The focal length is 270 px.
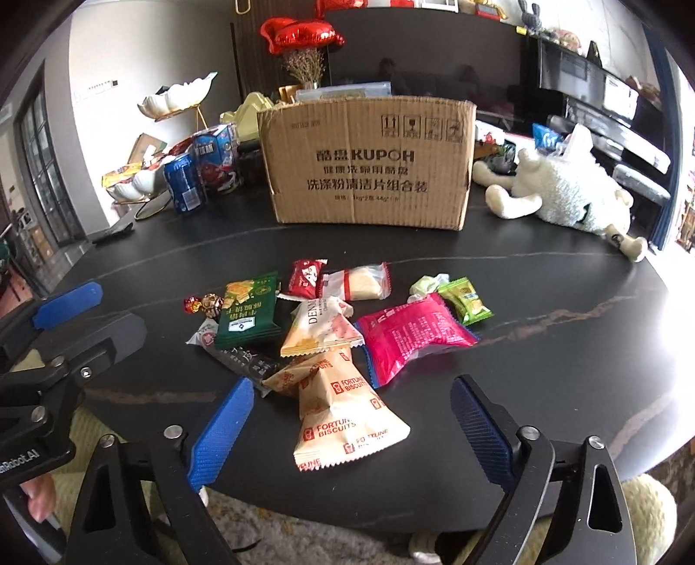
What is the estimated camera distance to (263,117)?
225mm

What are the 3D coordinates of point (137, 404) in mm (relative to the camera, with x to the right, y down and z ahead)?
(-186, 91, 163)

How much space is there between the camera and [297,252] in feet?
0.948

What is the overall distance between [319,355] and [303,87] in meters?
1.759

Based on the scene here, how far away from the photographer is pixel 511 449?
0.196 ft

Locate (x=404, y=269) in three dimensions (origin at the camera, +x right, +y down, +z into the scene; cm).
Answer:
(5.2, -2.9, 25.7)

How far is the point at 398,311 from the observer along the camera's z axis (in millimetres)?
184

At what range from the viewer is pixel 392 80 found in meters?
1.204

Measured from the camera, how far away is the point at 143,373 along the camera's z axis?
0.608 ft

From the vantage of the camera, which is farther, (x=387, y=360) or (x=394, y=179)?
(x=394, y=179)

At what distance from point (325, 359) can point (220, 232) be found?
29.6 cm

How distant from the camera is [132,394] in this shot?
0.555 feet

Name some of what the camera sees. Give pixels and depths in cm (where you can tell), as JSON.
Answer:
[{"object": "blue can", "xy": [185, 183], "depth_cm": 37.6}, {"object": "pink pack", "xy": [413, 332], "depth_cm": 17.0}, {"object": "cardboard box", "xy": [369, 160], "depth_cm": 24.8}, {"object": "white plush toy", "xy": [564, 191], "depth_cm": 27.1}, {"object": "remote", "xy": [113, 232]}, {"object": "green biscuit pack", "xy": [249, 311], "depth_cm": 19.6}]

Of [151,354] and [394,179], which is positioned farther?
[394,179]

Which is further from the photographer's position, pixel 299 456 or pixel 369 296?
pixel 369 296

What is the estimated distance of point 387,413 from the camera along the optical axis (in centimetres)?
13.9

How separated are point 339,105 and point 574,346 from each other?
1.021 feet

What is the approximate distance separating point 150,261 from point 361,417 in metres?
0.380
